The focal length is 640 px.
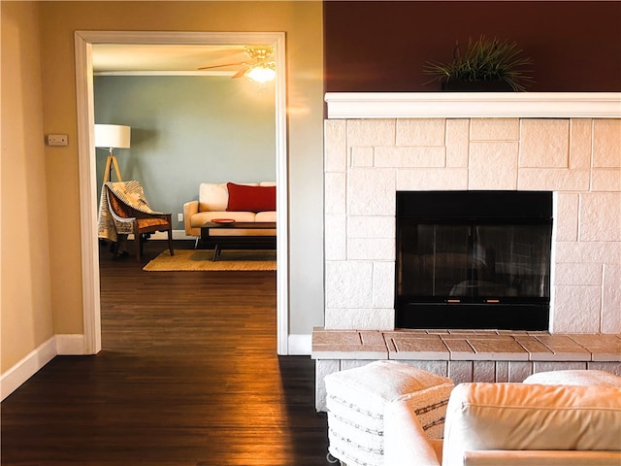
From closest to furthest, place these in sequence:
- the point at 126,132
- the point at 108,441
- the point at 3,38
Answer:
the point at 108,441 → the point at 3,38 → the point at 126,132

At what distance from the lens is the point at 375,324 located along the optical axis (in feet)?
11.2

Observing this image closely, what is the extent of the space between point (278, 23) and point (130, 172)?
19.3ft

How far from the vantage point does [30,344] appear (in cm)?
354

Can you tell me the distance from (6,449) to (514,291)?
2.59m

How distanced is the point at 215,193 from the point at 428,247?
5705 mm

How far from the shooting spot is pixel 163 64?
8297 mm

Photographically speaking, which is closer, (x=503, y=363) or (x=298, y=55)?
(x=503, y=363)

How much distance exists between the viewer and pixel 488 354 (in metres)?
3.01

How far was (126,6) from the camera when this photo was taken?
146 inches

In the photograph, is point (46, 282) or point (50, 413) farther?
point (46, 282)

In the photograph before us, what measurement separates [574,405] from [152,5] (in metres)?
3.29

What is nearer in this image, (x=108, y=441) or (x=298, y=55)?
(x=108, y=441)

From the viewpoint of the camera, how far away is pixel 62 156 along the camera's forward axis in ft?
12.4

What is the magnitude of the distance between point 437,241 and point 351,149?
2.27ft

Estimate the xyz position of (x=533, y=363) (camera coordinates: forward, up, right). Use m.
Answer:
(3.04, -0.62, 1.06)

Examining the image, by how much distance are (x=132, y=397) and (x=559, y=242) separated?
7.70ft

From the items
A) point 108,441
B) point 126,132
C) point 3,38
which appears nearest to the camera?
point 108,441

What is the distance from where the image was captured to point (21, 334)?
343cm

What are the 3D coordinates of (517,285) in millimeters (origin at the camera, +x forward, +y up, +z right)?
(3500, -290, 1134)

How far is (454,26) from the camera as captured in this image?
11.7 feet

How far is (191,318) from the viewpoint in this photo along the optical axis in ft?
15.8

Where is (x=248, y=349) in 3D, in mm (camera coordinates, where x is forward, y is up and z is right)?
(4027, -731, -388)
